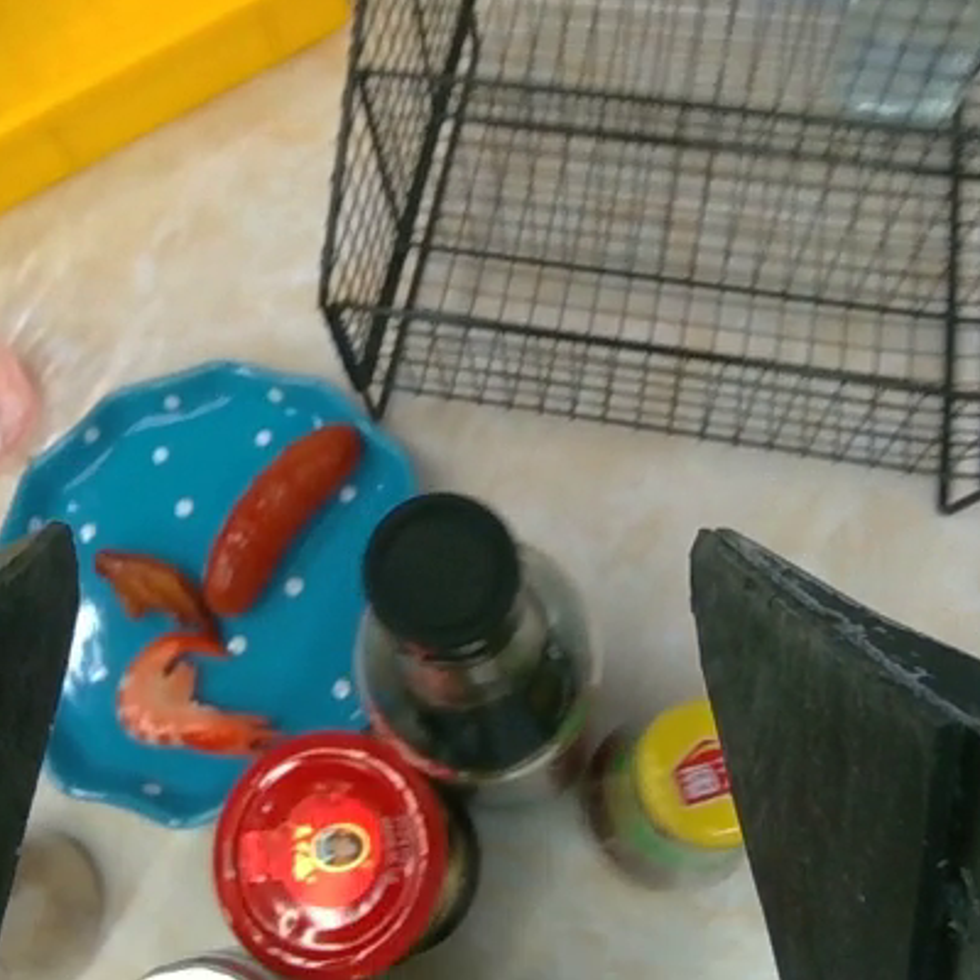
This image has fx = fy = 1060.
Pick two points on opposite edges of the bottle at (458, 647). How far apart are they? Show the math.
Physical span ≈ 6.1 cm
Edge pixels: (360, 640), (594, 658)
Apparent span = √((594 - 360)² + (658 - 640)²) = 235 px
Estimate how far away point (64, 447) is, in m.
0.48
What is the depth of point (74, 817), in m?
0.44
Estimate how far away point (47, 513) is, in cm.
48.1
